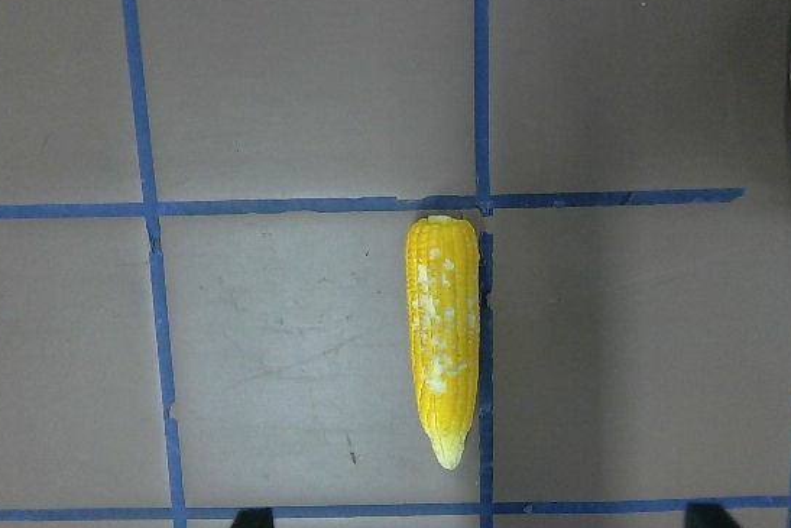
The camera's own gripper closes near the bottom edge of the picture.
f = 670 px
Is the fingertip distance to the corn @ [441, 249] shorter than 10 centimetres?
No.

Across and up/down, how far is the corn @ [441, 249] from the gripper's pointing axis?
Left: 0.2 centimetres and up: 4.7 centimetres.

